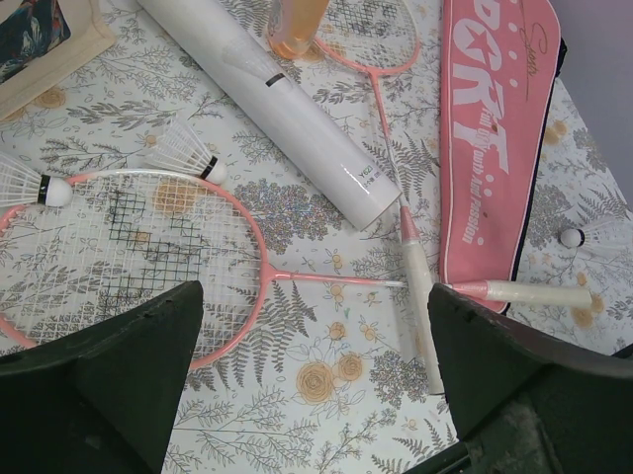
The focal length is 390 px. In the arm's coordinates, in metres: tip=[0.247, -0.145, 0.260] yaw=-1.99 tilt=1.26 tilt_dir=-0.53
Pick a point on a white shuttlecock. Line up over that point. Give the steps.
White shuttlecock: at (179, 150)
Going straight down, the gripper lands at: (230, 348)
Error right in the image ≈ -0.071 m
Error up in the image ≈ 0.180 m
Image right, in the arm's axes = (cos(yaw), sin(yaw)) = (cos(-1.99), sin(-1.99)) = (-0.407, -0.913)
Image up, in the arm's axes = (-sin(yaw), cos(yaw)) = (0.913, -0.407)
Move = error right × image right + error up × image up = -0.071 × (-0.407, -0.913) + 0.180 × (0.913, -0.407) = (0.193, -0.008) m
Target = tip + move = (0.247, -0.145) + (0.193, -0.008) = (0.440, -0.153) m
Length of the move = √(0.193² + (-0.008)²) = 0.193 m
Already lined up (within 0.02 m)? 0.193 ≥ 0.02, so no
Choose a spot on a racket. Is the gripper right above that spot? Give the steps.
Racket: at (139, 232)
Going straight down, the gripper lands at: (230, 348)
Error right in the image ≈ -0.097 m
Error up in the image ≈ 0.105 m
Image right, in the arm's axes = (cos(yaw), sin(yaw)) = (cos(-1.99), sin(-1.99)) = (-0.407, -0.913)
Image up, in the arm's axes = (-sin(yaw), cos(yaw)) = (0.913, -0.407)
Move = error right × image right + error up × image up = -0.097 × (-0.407, -0.913) + 0.105 × (0.913, -0.407) = (0.135, 0.046) m
Target = tip + move = (0.247, -0.145) + (0.135, 0.046) = (0.382, -0.099) m
Length of the move = √(0.135² + 0.046²) = 0.143 m
Lined up (within 0.02 m)? 0.143 ≥ 0.02, so no
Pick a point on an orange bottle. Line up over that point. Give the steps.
Orange bottle: at (295, 19)
Going straight down, the gripper lands at: (230, 348)
Error right in the image ≈ 0.029 m
Error up in the image ≈ 0.367 m
Image right, in the arm's axes = (cos(yaw), sin(yaw)) = (cos(-1.99), sin(-1.99)) = (-0.407, -0.913)
Image up, in the arm's axes = (-sin(yaw), cos(yaw)) = (0.913, -0.407)
Move = error right × image right + error up × image up = 0.029 × (-0.407, -0.913) + 0.367 × (0.913, -0.407) = (0.323, -0.176) m
Target = tip + move = (0.247, -0.145) + (0.323, -0.176) = (0.570, -0.321) m
Length of the move = √(0.323² + (-0.176)²) = 0.368 m
Already lined up (within 0.02 m)? 0.368 ≥ 0.02, so no
